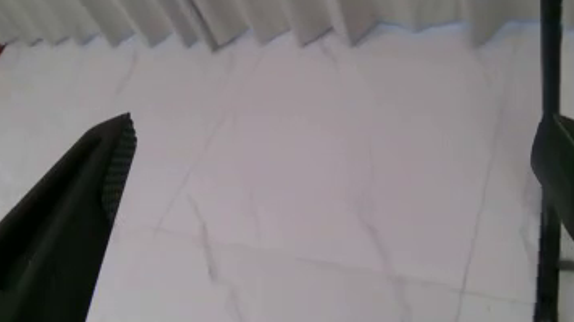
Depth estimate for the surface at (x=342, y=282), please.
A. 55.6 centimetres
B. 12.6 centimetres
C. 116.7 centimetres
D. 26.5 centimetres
C
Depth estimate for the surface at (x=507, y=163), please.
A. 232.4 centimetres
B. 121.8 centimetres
B
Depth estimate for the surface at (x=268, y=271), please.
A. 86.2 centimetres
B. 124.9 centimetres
B
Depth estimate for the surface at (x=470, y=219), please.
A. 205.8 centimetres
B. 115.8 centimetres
B
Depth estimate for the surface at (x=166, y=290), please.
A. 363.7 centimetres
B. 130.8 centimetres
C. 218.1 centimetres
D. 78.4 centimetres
B
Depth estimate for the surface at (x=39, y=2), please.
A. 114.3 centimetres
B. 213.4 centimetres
B
